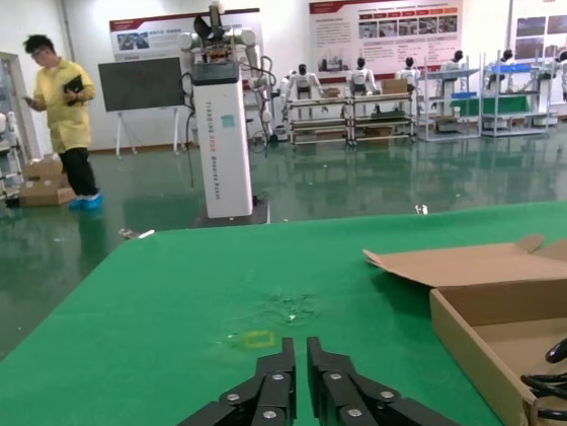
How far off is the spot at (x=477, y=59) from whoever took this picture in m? 5.9
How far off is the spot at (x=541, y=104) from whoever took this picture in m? 5.6
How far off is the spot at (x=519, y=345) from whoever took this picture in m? 0.4
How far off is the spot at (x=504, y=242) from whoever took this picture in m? 0.7
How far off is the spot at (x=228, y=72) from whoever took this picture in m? 2.5
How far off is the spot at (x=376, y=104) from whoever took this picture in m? 5.5
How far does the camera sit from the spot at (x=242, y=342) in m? 0.5
